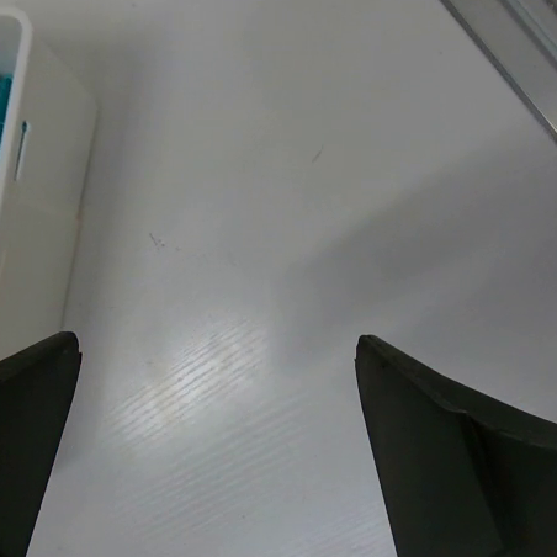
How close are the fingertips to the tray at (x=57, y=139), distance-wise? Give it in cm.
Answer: Estimated at 21.4cm.
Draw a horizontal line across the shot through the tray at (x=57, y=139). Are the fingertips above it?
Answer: No.
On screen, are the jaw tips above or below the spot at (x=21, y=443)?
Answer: In the picture, the jaw tips are above the spot at (x=21, y=443).
